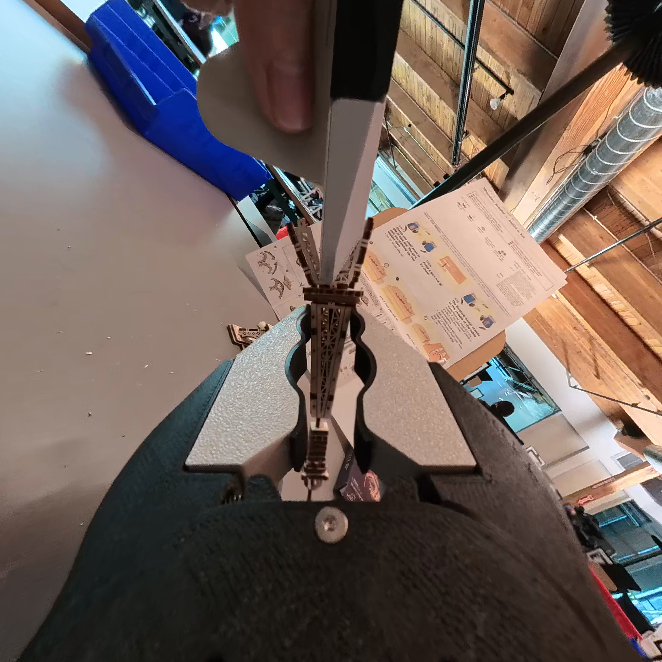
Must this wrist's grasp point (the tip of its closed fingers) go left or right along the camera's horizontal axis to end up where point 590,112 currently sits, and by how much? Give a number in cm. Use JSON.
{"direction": "right", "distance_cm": 201.4}

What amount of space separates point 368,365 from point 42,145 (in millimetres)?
353

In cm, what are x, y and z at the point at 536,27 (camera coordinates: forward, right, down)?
(271.0, 200.7, -295.9)

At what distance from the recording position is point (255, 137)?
0.307ft

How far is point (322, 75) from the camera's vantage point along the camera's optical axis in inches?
3.24

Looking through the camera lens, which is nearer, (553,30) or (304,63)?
(304,63)

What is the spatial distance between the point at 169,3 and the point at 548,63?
3.95m

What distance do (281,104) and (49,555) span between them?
187 millimetres

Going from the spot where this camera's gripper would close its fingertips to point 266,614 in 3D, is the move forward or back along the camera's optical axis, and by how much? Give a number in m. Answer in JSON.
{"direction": "back", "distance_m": 0.113}

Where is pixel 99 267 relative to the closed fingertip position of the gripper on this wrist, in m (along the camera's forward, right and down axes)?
(0.064, -0.180, -0.035)

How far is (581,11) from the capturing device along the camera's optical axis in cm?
131.5

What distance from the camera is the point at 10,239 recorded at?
0.568 ft

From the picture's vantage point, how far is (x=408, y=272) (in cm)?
51.6

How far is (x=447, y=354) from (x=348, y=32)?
46.8 cm

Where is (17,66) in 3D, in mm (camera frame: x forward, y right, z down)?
(286, -323, -273)

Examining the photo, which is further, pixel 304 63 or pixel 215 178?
pixel 215 178

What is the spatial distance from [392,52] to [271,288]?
40.1cm

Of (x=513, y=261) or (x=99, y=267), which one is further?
(x=513, y=261)

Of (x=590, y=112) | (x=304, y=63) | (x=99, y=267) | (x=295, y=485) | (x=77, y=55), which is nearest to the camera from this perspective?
(x=304, y=63)

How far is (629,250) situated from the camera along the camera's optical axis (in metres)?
3.38

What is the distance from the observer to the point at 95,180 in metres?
0.28

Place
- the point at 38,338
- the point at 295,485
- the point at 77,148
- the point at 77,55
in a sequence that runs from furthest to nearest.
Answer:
the point at 77,55 > the point at 77,148 > the point at 295,485 > the point at 38,338

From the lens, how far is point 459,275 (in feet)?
1.72

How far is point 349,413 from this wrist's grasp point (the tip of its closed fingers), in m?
0.27

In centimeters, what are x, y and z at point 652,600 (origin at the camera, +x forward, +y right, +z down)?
(440.2, 509.5, 426.5)

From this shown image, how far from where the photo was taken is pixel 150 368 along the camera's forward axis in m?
0.20

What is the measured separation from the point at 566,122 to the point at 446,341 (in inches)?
124.20
